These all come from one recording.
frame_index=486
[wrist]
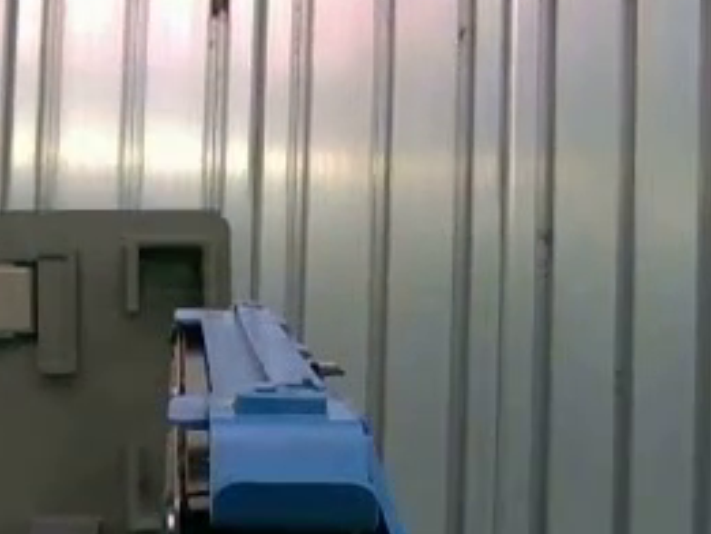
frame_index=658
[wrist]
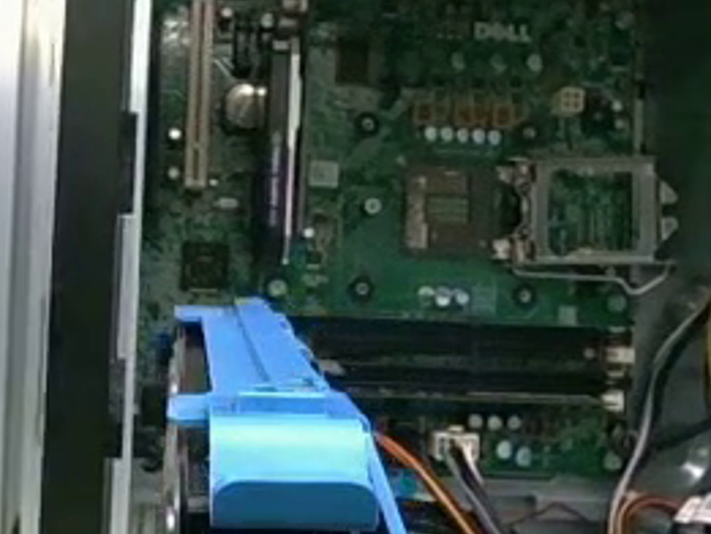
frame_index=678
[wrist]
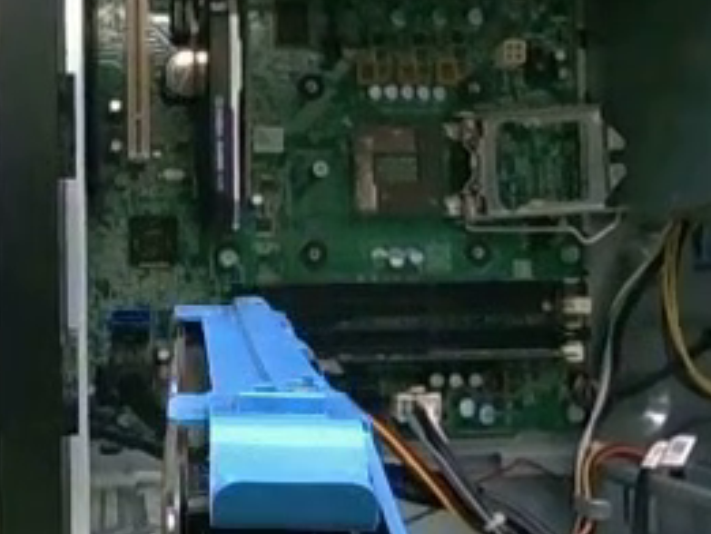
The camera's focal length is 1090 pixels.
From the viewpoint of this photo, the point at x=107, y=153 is 46.2 centimetres away.
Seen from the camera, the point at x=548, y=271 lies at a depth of 50.8 centimetres.
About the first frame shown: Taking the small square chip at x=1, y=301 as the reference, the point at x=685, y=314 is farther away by 7.7 centimetres.
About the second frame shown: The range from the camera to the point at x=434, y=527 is 44.7 centimetres.
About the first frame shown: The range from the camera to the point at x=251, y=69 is 51.8 centimetres.
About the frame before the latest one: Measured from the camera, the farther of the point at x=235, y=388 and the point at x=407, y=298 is the point at x=407, y=298.
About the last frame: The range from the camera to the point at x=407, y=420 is 46.6 centimetres.
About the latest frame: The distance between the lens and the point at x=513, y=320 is 49.5 centimetres.
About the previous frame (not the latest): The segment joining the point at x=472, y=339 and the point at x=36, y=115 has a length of 22.5 centimetres.
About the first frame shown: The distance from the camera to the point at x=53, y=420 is 48.6 centimetres.
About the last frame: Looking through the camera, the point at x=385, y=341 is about 47.9 centimetres away.
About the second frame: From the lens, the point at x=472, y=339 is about 49.8 centimetres away.
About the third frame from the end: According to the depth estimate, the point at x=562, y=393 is 53.9 centimetres from the camera.
